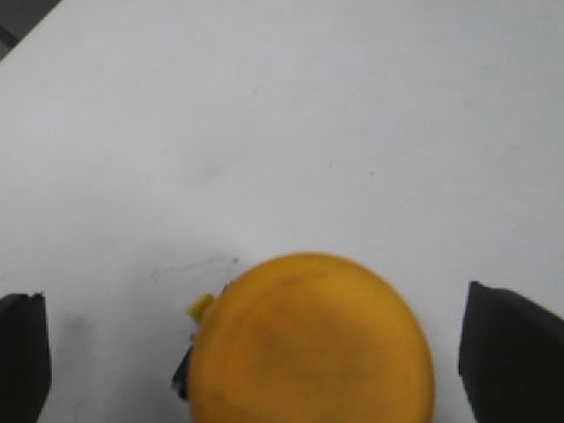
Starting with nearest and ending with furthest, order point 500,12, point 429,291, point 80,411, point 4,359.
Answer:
point 4,359
point 80,411
point 429,291
point 500,12

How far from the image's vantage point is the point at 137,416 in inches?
6.06

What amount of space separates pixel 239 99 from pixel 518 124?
0.09 m

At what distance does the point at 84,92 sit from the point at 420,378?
0.426ft

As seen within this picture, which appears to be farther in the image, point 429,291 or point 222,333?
point 429,291

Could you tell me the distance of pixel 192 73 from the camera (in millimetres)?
181

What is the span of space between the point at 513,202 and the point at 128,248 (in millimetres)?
120

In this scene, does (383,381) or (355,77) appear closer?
(383,381)

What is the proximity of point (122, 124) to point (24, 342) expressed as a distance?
95 millimetres

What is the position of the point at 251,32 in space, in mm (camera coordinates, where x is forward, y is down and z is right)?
(188, -58, -10)

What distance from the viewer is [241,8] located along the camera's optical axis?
0.621ft

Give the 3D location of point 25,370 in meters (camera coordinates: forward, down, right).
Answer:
(0.091, 0.025, -0.041)

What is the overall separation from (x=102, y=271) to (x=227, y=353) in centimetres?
8.4

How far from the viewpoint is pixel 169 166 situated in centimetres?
17.2

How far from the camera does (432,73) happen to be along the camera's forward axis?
0.20 meters

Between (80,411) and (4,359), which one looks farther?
(80,411)

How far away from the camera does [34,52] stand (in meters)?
0.17

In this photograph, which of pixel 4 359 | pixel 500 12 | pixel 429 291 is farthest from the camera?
pixel 500 12

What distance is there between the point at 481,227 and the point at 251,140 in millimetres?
77

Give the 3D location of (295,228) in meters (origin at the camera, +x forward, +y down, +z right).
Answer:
(0.174, 0.005, 0.004)

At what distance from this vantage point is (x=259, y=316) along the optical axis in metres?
0.09

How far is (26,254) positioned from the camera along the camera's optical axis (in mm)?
159

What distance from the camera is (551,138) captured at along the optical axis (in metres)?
0.20
